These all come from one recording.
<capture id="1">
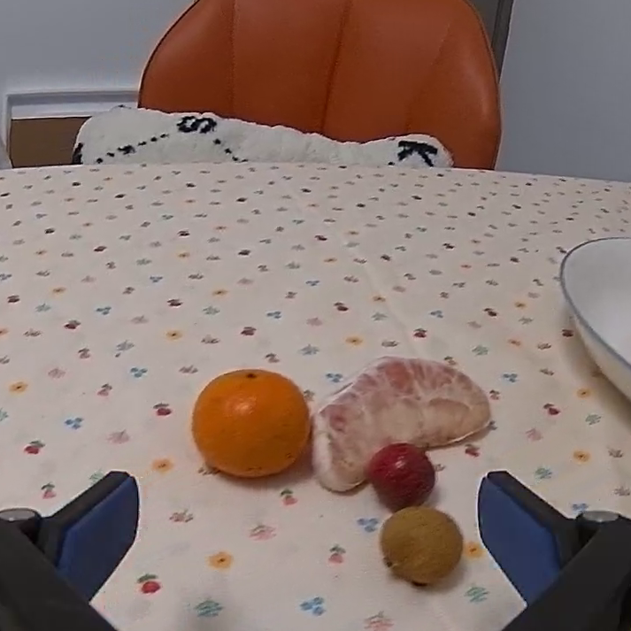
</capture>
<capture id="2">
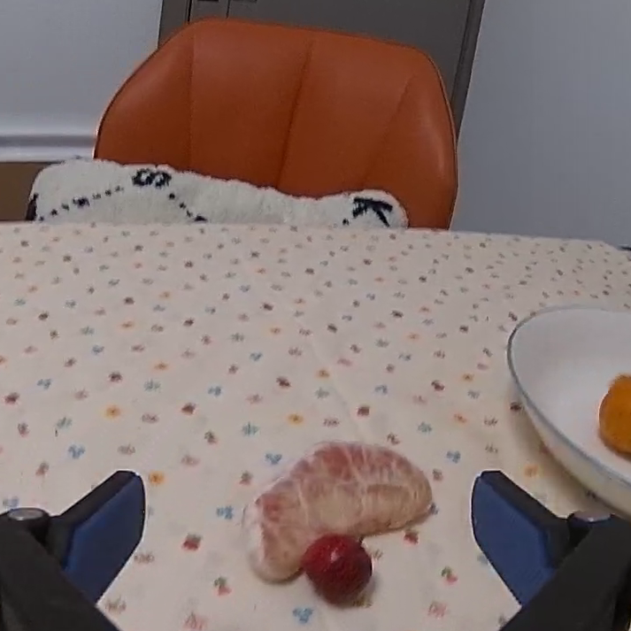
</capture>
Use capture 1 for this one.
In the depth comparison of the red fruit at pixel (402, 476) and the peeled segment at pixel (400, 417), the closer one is the red fruit.
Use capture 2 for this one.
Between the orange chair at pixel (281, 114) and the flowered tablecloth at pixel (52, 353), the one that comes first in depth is the flowered tablecloth.
